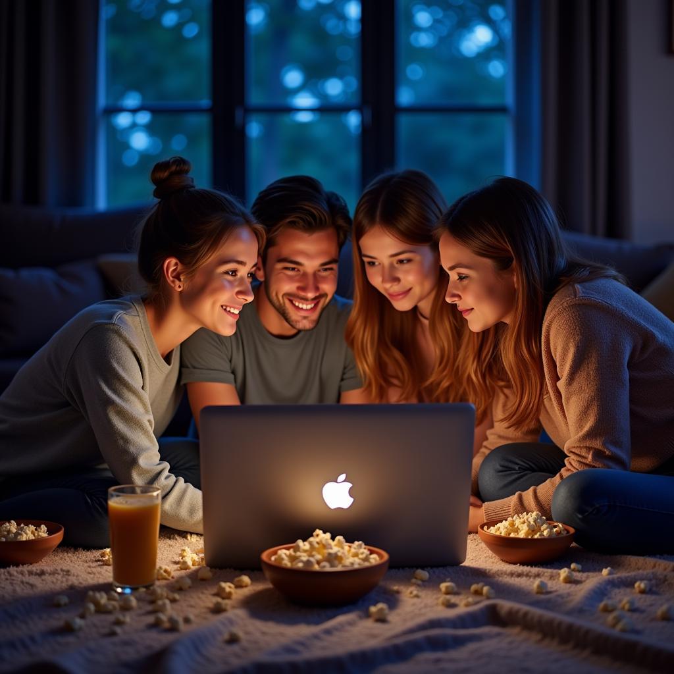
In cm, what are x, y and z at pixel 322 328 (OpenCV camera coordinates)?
(-4, -3, 253)

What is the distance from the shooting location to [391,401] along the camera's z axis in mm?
2506

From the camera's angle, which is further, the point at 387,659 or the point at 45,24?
the point at 45,24

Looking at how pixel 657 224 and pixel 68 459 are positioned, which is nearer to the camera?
pixel 68 459

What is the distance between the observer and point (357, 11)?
13.3 feet

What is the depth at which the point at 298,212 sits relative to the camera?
237 centimetres

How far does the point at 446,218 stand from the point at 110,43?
273 cm

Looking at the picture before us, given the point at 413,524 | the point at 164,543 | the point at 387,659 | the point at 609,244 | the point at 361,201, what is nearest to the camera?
the point at 387,659

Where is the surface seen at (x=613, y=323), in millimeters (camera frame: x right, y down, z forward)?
(596, -29, 1805)

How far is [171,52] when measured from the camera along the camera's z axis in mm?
4102

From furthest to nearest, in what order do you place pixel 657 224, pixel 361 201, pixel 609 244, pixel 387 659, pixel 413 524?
pixel 657 224 → pixel 609 244 → pixel 361 201 → pixel 413 524 → pixel 387 659

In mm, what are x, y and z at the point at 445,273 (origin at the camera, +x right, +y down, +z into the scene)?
(316, -184, 2424)

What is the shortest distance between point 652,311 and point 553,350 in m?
0.30

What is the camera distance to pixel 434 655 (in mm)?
1210

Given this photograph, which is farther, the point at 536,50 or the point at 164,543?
the point at 536,50

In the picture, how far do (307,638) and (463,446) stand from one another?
464mm

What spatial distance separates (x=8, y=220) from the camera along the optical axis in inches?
135

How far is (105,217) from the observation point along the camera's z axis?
3479 millimetres

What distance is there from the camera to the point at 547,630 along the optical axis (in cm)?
128

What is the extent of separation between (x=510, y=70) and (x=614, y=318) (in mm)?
2676

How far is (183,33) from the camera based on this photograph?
409 centimetres

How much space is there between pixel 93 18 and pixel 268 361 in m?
2.28

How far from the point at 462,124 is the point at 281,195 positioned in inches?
81.4
